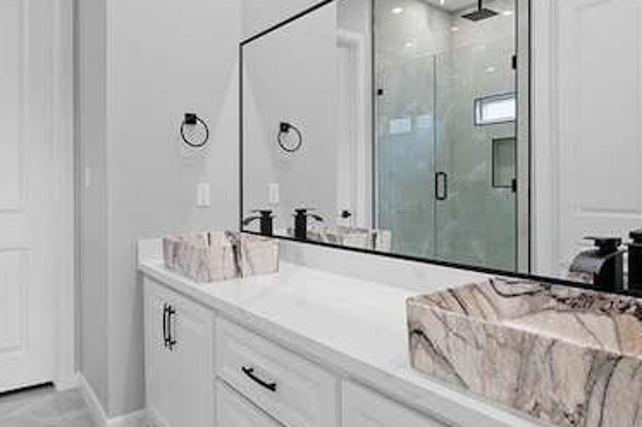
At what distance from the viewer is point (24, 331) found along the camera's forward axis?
9.35 ft

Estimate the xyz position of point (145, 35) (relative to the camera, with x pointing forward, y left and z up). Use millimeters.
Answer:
(2398, 832, 844)

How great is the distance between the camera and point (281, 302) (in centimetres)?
160

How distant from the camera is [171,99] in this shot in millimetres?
2490

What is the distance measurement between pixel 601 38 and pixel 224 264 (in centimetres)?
139

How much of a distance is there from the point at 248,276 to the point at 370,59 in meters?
0.94

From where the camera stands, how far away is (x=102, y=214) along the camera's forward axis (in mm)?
2404

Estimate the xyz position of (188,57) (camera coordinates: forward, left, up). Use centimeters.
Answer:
(254, 66, 78)

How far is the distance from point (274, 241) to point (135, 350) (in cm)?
90

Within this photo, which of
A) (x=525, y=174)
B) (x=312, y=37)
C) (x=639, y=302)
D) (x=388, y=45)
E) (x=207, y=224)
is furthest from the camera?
(x=207, y=224)

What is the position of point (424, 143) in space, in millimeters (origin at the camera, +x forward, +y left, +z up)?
(1695, -335, 229)

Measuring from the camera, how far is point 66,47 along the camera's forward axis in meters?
2.82

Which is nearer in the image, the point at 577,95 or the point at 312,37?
the point at 577,95

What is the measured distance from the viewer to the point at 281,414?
1.36m

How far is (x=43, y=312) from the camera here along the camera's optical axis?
2.89 metres

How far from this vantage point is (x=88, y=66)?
263 cm

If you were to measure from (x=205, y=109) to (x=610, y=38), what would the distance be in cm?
190

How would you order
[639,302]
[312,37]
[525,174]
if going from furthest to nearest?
[312,37] → [525,174] → [639,302]

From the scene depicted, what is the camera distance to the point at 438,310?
973mm

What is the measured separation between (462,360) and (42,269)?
2656mm

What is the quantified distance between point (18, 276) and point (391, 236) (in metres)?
2.17

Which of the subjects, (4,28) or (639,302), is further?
(4,28)

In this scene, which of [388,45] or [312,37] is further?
[312,37]
